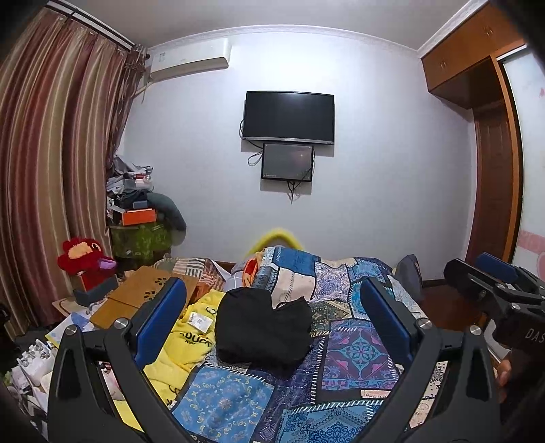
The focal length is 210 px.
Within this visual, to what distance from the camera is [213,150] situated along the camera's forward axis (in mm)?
1648

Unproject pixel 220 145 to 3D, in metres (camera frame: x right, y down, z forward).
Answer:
(-0.443, -0.617, 1.636)

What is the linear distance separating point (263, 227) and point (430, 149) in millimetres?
1724

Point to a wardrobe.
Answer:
(493, 136)

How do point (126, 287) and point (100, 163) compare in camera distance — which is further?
point (100, 163)

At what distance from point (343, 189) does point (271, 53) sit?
1.374 meters

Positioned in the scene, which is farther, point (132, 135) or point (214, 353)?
point (132, 135)

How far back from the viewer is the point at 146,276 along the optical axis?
0.845m

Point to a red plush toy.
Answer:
[85,258]

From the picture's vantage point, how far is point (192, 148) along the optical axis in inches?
65.25

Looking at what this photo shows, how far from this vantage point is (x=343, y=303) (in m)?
0.667

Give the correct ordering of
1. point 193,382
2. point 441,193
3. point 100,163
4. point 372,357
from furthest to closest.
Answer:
point 441,193 → point 100,163 → point 372,357 → point 193,382

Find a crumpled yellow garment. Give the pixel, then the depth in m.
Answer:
(191,337), 0.454 m

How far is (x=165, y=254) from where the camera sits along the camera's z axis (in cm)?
166.1

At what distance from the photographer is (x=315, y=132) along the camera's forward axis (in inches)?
58.72

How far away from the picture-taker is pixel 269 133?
152.3 centimetres

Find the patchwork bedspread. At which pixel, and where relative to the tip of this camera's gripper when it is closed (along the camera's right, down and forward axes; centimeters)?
(358, 351), offset (21.8, 30.3, 29.7)

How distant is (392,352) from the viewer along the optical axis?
0.069 meters

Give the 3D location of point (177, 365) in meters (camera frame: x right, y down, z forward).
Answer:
(-0.225, 0.343, 0.363)

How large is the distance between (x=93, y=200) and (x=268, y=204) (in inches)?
57.86

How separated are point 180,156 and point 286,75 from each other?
45.85 inches

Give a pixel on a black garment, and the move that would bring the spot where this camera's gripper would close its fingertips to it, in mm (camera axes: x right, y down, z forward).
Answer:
(262, 329), offset (-28, 250, 362)

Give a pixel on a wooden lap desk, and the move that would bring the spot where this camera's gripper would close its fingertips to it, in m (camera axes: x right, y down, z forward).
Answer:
[143, 292], offset (-0.545, 0.272, 0.584)
